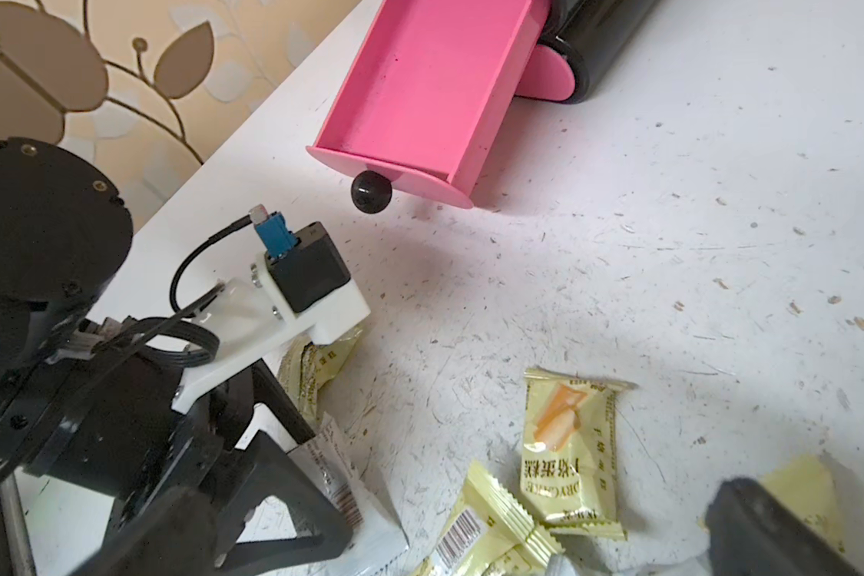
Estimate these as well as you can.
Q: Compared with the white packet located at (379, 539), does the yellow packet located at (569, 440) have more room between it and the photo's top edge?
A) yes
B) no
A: B)
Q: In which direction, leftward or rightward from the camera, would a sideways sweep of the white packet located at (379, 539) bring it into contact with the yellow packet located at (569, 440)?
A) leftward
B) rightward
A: B)
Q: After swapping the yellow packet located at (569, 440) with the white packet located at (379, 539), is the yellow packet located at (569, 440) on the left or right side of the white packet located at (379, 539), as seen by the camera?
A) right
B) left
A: B)
